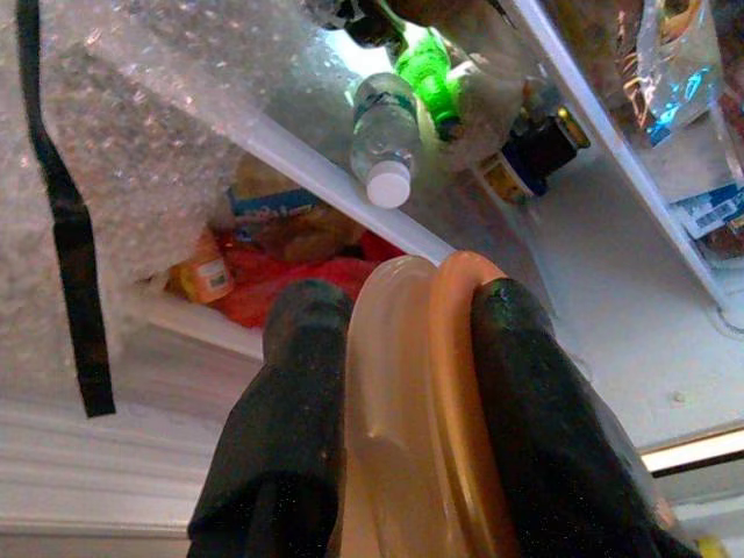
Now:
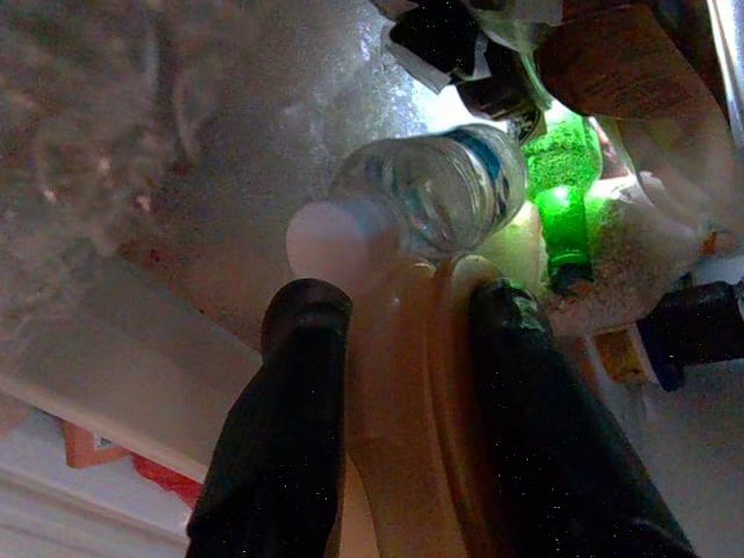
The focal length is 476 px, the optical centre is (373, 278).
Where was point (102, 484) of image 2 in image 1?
[202, 343]
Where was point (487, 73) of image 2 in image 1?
[362, 15]
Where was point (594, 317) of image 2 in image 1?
[471, 151]
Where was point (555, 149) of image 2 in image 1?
[417, 54]
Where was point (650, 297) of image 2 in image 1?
[501, 129]
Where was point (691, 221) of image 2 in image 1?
[512, 78]
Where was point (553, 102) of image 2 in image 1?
[406, 25]
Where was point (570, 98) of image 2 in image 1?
[414, 18]
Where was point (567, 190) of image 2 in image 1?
[432, 78]
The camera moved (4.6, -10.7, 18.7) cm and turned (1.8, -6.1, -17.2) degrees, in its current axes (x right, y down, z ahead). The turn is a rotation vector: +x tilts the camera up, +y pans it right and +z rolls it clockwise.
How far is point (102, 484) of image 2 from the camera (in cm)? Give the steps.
In image 1: (202, 343)
Lens distortion: small
With the camera's turn undone = (202, 343) rotated by (-1.8, 6.1, 17.2) degrees = (243, 311)
Disparity in y = 311 - 484 = -173 px
Pixels from centre = 311 - 278 = 33 px
Depth = (focal length * move down - pixels from centre * move ahead) / disparity = (476 * (-10.7) - 33 * 18.7) / (-173) = (-5093.2 - 617.1) / (-173) = -5710.3 / (-173) = 33.0 cm
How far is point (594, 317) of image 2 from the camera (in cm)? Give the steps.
In image 1: (471, 151)
Lens distortion: small
With the camera's turn undone = (471, 151) rotated by (-1.8, 6.1, 17.2) degrees = (556, 206)
Disparity in y = 206 - 317 = -111 px
Pixels from centre = 206 - 278 = -72 px
Depth = (focal length * move down - pixels from centre * move ahead) / disparity = (476 * (-10.7) - (-72) * 18.7) / (-111) = (-5093.2 - (-1346.4)) / (-111) = -3746.8 / (-111) = 33.8 cm
